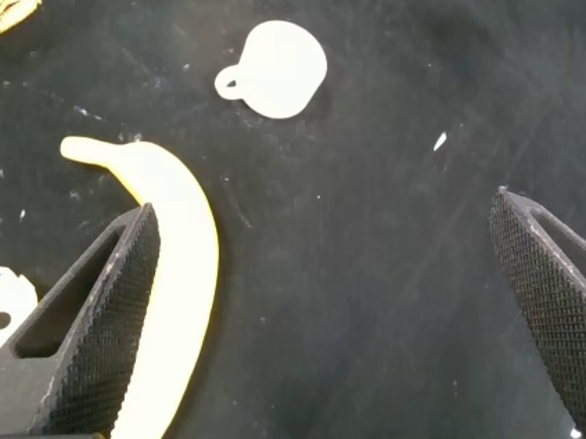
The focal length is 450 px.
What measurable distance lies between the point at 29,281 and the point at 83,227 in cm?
3.9

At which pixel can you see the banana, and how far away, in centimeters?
[179,256], 23.6 centimeters

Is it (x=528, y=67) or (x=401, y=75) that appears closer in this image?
(x=401, y=75)

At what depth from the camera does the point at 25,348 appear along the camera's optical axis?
0.239 feet

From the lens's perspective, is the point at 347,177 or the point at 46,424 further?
the point at 347,177

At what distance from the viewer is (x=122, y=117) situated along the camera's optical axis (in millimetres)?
282

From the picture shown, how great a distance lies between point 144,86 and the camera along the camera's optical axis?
0.294 m

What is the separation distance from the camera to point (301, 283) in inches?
11.09

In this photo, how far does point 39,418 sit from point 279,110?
10.84 inches

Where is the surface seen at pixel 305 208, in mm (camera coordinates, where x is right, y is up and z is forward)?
(8, 7, 301)

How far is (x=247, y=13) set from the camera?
0.344m

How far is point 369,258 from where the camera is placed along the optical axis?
304mm

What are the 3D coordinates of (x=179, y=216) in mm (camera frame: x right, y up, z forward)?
(-62, 1, 244)

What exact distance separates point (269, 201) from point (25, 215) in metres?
0.142

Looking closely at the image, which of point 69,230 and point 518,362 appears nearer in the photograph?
point 69,230

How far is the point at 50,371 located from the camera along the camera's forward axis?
0.223 feet

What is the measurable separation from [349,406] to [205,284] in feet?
0.373

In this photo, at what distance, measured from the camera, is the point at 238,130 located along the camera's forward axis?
0.306 meters
